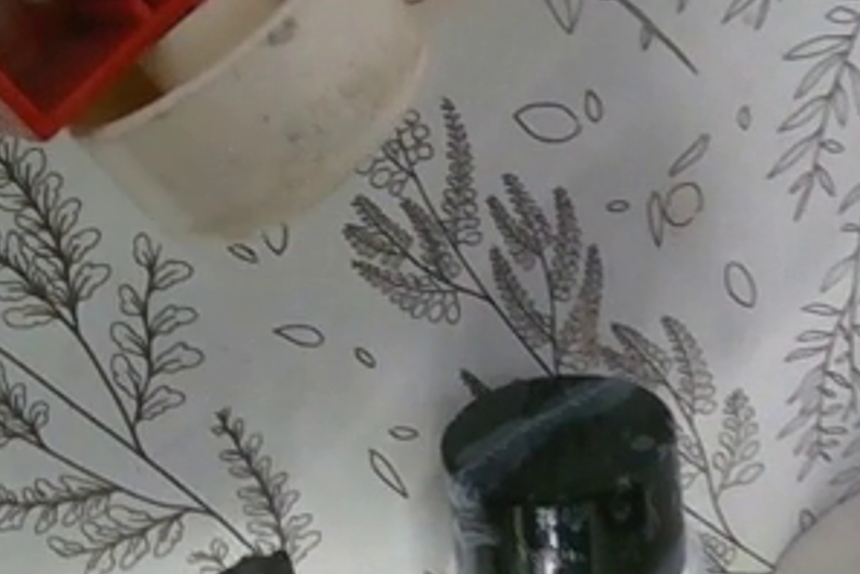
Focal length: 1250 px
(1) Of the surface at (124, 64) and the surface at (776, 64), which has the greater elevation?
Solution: The surface at (124, 64).
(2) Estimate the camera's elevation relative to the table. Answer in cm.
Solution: 14.3cm.
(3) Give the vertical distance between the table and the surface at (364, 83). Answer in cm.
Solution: 5.2cm.
